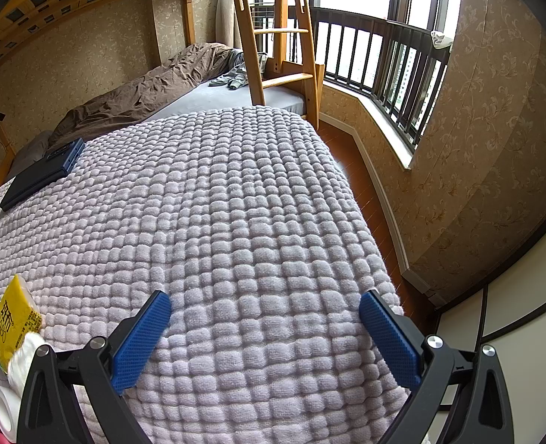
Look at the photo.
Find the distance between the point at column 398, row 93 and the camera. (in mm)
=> about 1201 mm
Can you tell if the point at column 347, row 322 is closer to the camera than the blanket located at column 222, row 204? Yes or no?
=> yes
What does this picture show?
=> A gripper with two fingers is over a bed with a quilted cover, in a room with a wooden ladder, patterned walls and a window with dark railings.
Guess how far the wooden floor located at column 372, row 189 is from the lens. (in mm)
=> about 1364 mm
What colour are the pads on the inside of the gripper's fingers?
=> The pads are blue.
